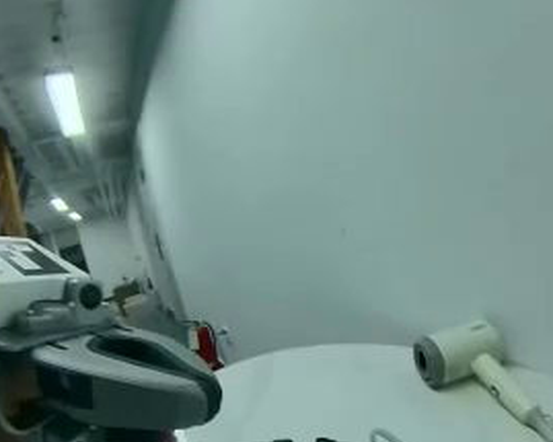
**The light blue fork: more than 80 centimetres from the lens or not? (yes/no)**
Not in view.

